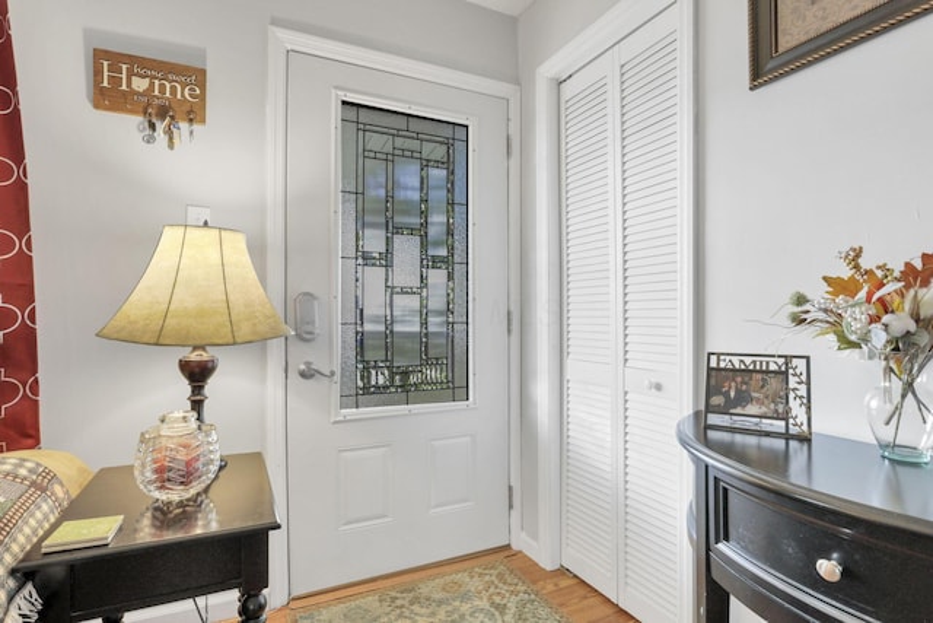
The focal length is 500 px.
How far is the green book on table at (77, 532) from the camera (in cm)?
100.2
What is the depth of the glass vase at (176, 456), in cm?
119.5
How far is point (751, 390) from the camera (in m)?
1.099
